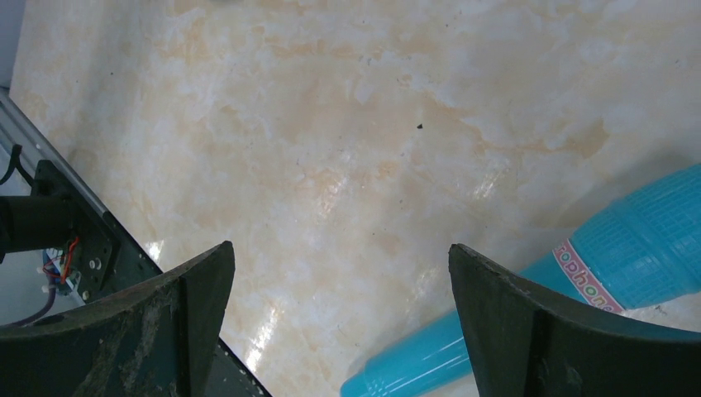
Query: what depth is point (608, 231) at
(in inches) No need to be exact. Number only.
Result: 6
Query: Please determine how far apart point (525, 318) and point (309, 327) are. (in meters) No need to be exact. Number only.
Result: 0.21
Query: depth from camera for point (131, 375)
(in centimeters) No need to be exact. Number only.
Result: 8
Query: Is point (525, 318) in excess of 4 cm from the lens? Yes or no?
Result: yes
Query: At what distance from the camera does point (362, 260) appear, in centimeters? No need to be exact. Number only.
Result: 25
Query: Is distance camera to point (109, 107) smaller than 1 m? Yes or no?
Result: yes
